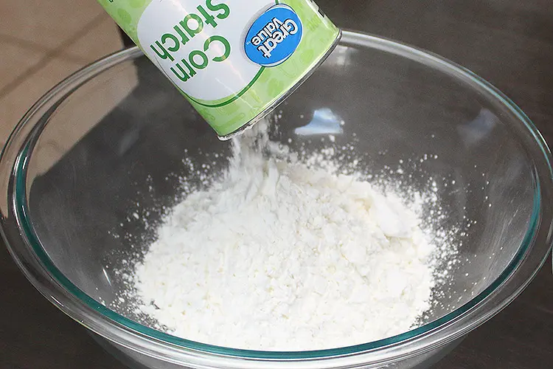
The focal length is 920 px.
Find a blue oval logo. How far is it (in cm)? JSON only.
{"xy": [273, 36], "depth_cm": 40.5}
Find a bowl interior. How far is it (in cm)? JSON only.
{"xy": [354, 90], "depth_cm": 53.8}
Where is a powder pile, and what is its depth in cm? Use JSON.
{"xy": [286, 259], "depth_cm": 48.8}
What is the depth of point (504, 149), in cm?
48.9
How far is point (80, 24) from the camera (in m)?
0.632
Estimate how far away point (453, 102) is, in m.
0.515
